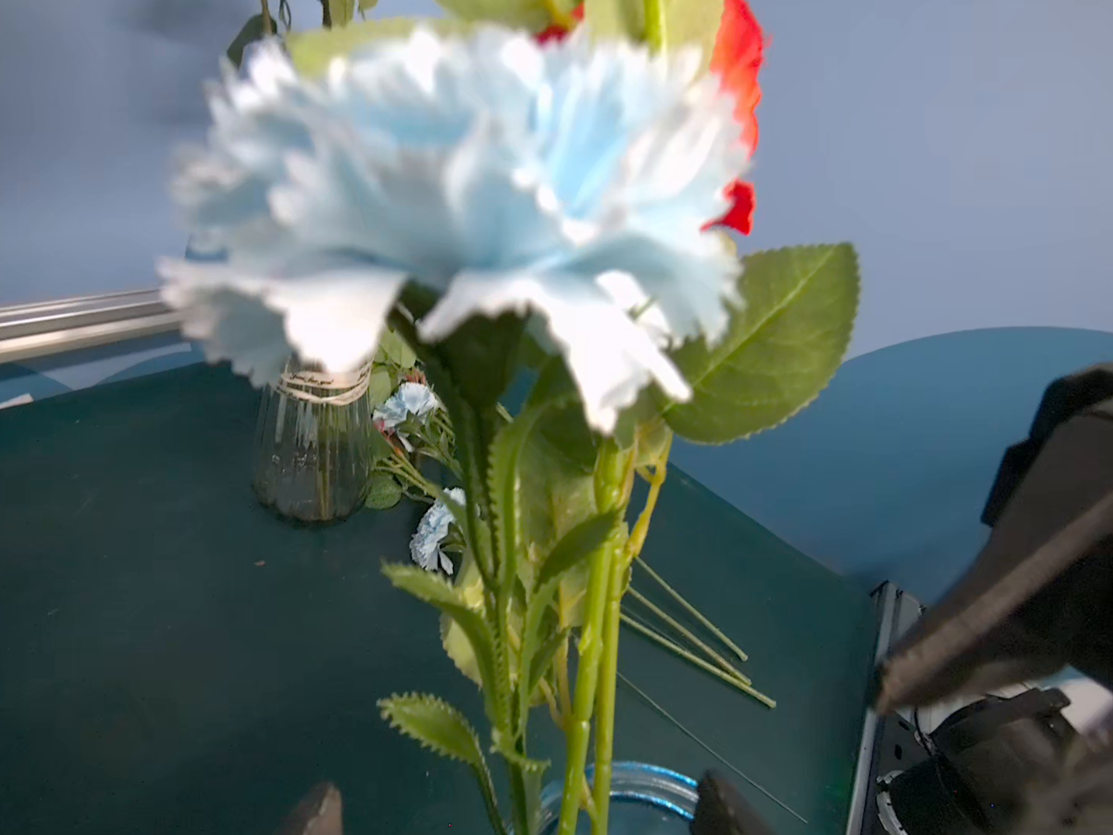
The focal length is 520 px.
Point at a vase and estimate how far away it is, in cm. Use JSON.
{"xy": [312, 450], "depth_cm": 39.4}
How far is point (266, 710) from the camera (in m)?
0.33
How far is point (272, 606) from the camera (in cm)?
37.7
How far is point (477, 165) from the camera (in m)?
0.04
